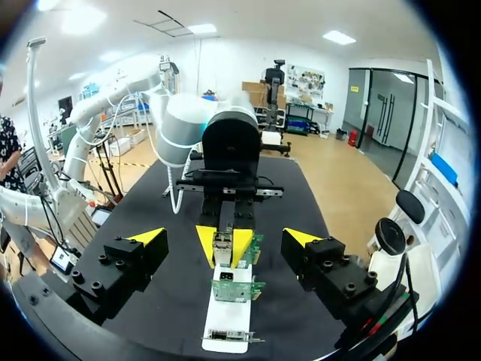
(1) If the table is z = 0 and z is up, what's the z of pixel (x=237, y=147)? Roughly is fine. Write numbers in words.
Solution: twenty-six centimetres
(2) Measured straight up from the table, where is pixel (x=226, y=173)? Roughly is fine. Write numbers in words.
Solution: twenty-three centimetres
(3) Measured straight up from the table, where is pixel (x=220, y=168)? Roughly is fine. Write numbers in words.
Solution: twenty-three centimetres
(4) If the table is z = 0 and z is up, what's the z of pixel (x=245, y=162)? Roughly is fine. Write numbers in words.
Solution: twenty-four centimetres
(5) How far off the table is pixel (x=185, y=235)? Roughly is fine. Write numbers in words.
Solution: zero centimetres
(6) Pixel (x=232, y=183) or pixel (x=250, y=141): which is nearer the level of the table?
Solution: pixel (x=232, y=183)
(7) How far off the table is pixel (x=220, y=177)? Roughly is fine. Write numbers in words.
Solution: twenty-three centimetres
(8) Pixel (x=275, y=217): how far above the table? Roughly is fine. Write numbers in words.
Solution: zero centimetres
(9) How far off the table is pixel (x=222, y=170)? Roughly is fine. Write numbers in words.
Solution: twenty-three centimetres
